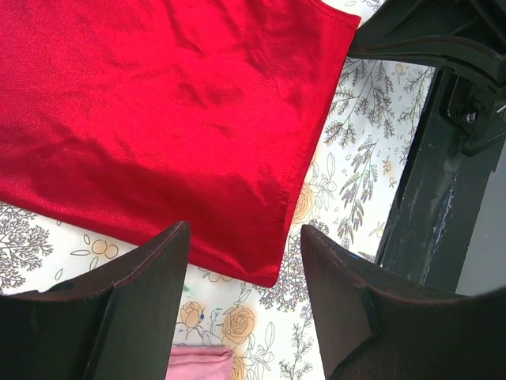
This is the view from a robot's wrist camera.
- How far is the cloth at pixel (152,114) laterally from where the fingertips are?
Options: right 62 mm | left 62 mm
- left 62 mm
- After going 50 mm forward, am I still short of the cloth at pixel (152,114)?
Options: Yes | No
- Yes
